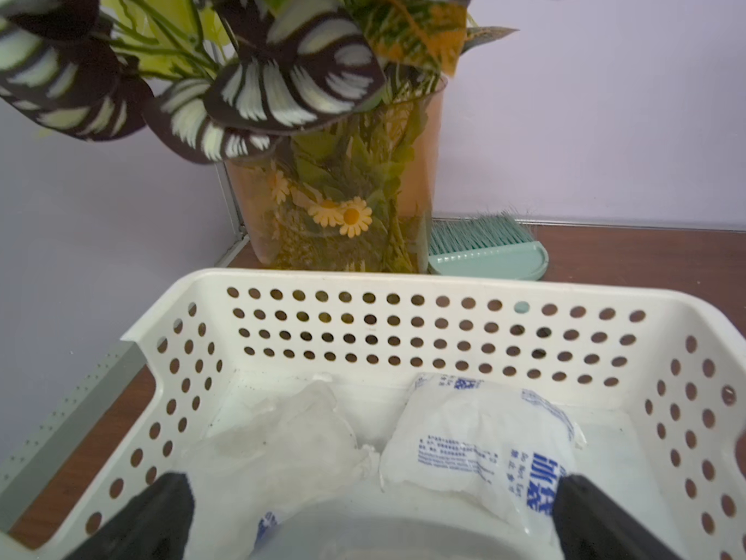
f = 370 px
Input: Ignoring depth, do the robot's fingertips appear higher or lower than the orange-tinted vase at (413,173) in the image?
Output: In the image, the robot's fingertips appear lower than the orange-tinted vase at (413,173).
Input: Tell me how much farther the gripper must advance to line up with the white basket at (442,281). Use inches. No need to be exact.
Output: Roughly 5 in ahead of the tips.
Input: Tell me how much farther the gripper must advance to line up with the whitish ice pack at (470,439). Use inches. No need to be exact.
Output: Roughly 3 in ahead of the tips.
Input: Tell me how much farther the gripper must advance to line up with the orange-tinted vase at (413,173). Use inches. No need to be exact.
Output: Roughly 8 in ahead of the tips.
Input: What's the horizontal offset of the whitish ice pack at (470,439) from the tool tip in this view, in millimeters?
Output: From here, 54 mm right.
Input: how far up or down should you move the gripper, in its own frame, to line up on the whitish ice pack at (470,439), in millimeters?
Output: Go 77 mm down.
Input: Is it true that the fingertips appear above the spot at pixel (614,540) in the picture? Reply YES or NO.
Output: YES.
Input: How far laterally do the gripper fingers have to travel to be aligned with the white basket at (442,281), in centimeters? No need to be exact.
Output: Maybe 4 cm right.
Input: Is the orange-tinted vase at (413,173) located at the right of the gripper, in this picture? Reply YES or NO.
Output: YES
